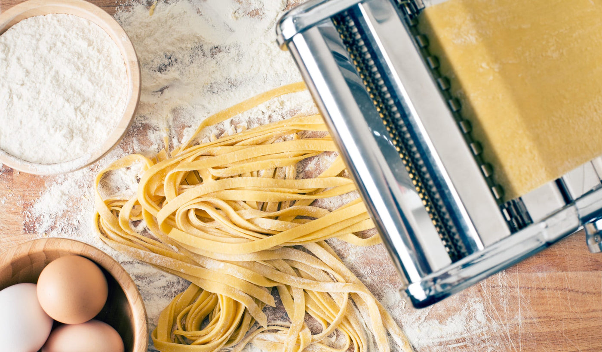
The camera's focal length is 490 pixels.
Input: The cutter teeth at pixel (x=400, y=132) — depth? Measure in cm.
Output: 27.0
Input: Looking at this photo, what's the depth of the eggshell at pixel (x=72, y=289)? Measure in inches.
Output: 13.1
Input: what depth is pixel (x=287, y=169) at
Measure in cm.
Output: 43.0
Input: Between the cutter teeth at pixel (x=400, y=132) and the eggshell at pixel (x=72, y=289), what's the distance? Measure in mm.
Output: 242
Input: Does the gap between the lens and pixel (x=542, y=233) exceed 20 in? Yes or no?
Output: No.
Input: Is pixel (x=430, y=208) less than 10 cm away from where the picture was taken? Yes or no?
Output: No.
